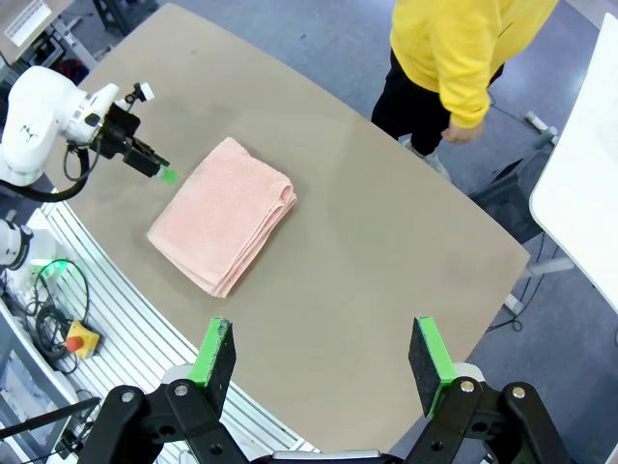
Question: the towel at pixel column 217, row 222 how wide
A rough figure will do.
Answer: 20 cm

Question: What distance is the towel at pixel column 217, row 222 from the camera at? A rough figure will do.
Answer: 64 cm

